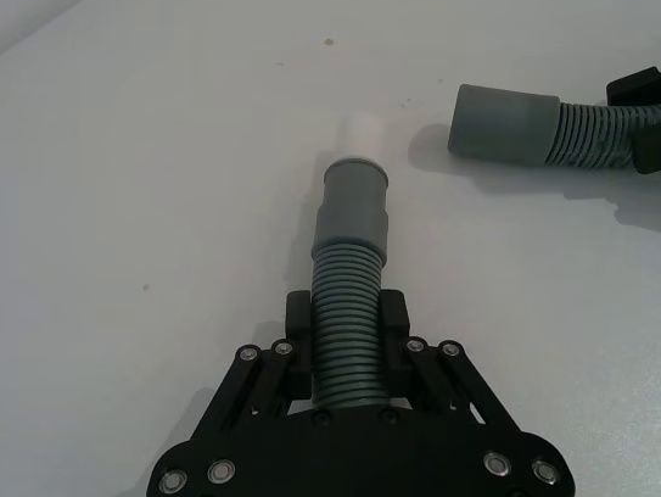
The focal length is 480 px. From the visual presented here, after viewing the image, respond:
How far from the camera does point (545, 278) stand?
0.499 ft

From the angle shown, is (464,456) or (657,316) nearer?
(464,456)

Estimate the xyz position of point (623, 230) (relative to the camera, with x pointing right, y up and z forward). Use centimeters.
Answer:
(10.2, 0.6, 16.6)

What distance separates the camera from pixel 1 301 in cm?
13.4

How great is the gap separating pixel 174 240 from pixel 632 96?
0.555 ft

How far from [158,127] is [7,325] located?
0.084m

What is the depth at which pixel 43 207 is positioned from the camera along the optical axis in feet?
0.500

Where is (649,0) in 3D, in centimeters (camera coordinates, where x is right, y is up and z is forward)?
(17.2, 13.3, 25.6)

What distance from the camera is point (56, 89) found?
0.600 feet

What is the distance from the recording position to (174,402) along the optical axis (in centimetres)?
12.3

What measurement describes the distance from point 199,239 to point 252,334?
0.037 meters

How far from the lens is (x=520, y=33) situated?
0.229m

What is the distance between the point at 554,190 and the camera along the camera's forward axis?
0.570ft

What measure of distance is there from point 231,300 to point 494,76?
0.151 metres

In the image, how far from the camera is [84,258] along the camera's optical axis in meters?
0.143

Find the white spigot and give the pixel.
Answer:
(363,135)

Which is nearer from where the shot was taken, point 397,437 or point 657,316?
point 397,437

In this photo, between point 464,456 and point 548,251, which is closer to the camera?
point 464,456
